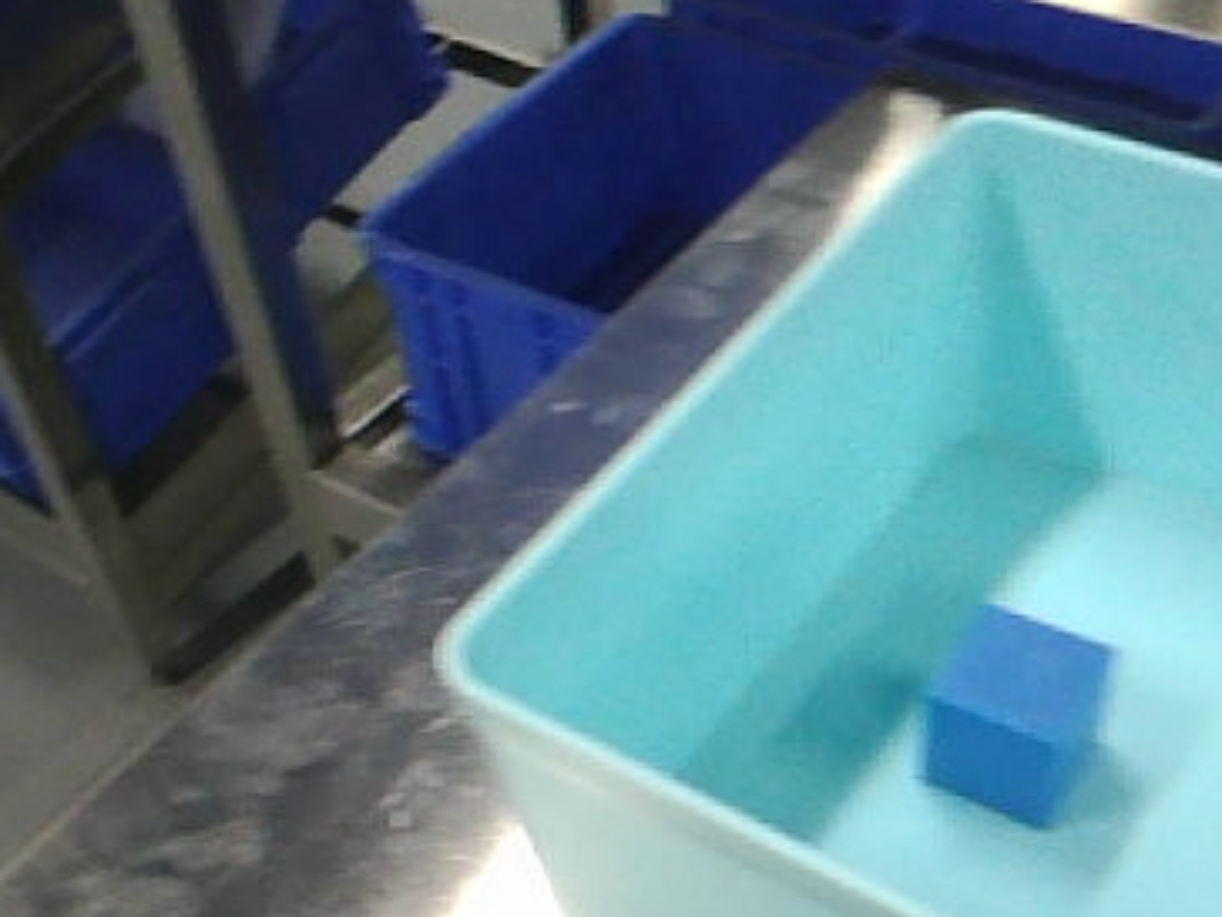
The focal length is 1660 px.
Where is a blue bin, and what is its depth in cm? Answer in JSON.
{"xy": [602, 169], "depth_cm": 114.1}
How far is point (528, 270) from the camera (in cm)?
111.9
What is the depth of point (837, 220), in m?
0.559
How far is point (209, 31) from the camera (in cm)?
91.0
